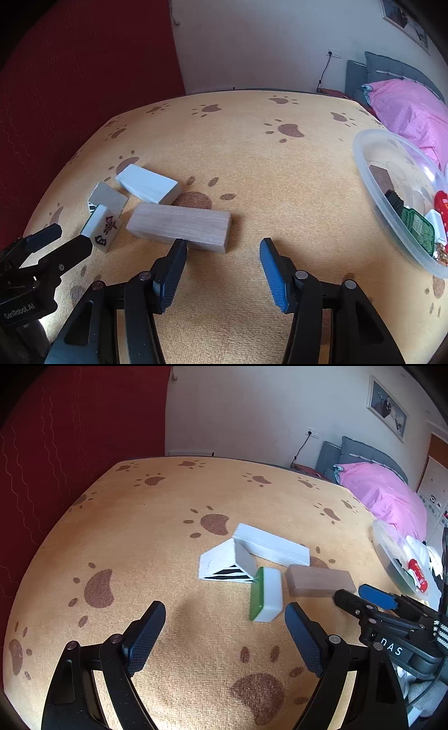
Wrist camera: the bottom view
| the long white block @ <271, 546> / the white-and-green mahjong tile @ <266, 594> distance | 7.0 cm. |
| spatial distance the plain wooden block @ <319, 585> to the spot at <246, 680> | 11.1 cm. |
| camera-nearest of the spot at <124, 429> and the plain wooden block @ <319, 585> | The plain wooden block @ <319, 585>. |
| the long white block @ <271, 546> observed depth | 17.8 cm. |
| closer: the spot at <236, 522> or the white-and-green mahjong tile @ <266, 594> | The white-and-green mahjong tile @ <266, 594>. |
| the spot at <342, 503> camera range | 35.4 cm. |
